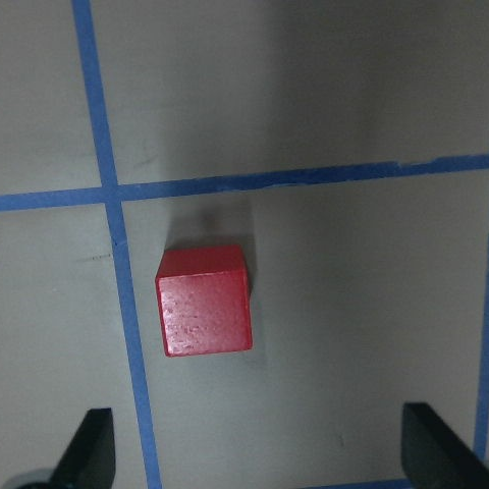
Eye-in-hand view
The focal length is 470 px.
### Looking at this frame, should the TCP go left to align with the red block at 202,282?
Yes

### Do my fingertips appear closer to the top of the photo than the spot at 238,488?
Yes

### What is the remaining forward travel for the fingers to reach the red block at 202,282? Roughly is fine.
About 6 cm

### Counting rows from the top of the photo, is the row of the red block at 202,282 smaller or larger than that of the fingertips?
Smaller

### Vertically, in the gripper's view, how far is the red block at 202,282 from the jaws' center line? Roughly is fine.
Up by 3 cm

